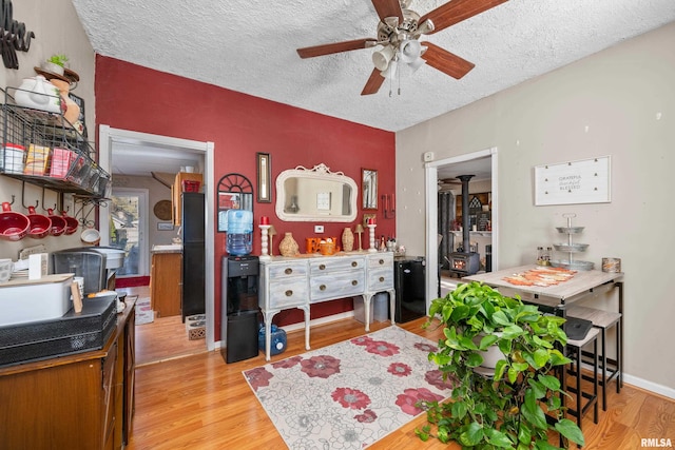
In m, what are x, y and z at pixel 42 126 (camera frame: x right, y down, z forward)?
(-1.35, -0.45, 1.26)

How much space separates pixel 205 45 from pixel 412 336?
11.1 ft

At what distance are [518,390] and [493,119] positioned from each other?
2.64 meters

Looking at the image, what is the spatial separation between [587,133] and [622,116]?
222mm

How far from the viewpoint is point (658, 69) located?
2.01m

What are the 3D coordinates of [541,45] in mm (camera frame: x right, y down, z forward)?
(1614, -1418, 2172)

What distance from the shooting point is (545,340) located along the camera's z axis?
130 centimetres

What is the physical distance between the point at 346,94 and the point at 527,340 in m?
2.69

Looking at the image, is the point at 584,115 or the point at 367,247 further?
the point at 367,247

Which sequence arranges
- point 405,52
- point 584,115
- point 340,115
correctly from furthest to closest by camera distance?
point 340,115
point 584,115
point 405,52

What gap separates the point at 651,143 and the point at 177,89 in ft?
12.9

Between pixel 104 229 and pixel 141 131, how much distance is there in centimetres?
90

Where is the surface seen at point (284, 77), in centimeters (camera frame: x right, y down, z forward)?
(-51, -140, 261)

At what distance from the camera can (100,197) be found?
1.90 meters

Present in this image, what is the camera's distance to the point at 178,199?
12.8 feet

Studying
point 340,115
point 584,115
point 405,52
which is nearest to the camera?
point 405,52

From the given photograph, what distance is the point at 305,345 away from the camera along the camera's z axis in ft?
9.36

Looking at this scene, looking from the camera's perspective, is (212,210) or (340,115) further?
(340,115)

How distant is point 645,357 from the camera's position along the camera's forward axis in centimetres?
207

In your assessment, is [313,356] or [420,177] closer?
[313,356]

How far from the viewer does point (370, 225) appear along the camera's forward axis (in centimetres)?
358

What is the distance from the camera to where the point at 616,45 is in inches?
85.9

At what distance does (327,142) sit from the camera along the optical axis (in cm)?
354
